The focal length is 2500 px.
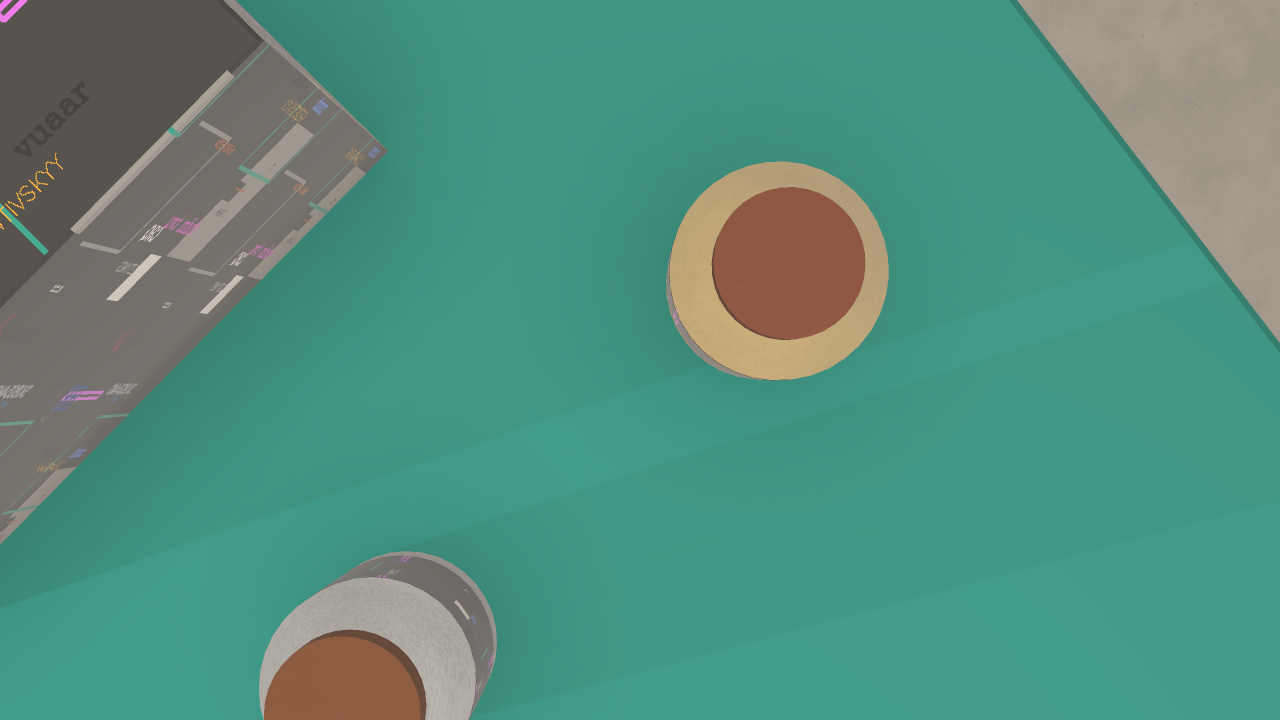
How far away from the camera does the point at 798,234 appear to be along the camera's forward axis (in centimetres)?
49.3

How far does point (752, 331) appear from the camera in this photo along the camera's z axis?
1.650 feet

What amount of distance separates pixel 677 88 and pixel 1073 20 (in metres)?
0.904

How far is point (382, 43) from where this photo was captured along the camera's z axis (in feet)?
2.002

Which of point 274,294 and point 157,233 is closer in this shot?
point 157,233

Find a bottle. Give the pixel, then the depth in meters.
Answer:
[777, 272], 0.493 meters

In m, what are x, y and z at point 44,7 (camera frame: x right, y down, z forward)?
(-0.097, -0.057, 0.408)

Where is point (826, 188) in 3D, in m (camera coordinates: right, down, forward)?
(0.039, -0.036, 0.519)

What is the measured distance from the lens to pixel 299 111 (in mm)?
480

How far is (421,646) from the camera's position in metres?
0.503

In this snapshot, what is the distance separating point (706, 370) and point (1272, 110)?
942 mm

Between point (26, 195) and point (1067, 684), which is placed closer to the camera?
point (26, 195)

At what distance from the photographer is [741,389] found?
0.610 meters

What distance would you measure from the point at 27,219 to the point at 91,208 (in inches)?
0.42

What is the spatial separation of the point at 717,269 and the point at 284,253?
152mm

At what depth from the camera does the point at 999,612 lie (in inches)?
23.98

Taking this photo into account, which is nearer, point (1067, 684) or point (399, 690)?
point (399, 690)

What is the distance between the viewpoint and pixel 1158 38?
146.9cm
